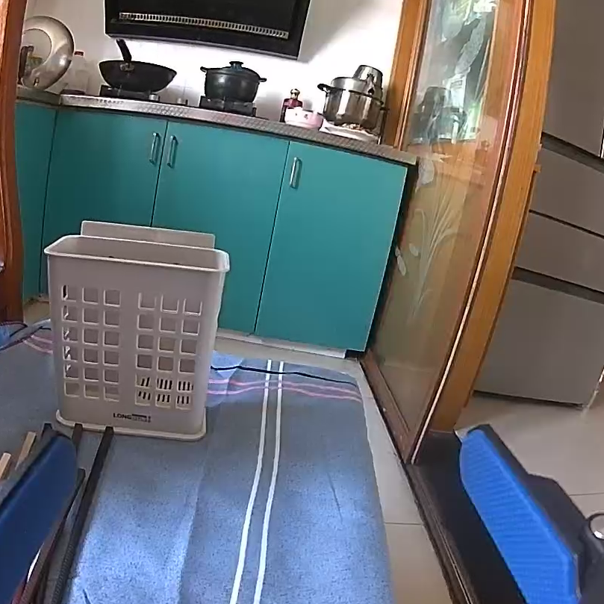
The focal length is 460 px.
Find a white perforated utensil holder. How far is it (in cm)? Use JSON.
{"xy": [138, 331], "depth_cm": 36.1}
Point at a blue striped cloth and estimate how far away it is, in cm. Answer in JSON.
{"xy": [248, 526], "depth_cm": 30.2}
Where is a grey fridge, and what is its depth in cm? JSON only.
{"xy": [592, 204], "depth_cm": 138.9}
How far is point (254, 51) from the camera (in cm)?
182.3
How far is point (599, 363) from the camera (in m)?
1.585
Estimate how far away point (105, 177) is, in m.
1.502
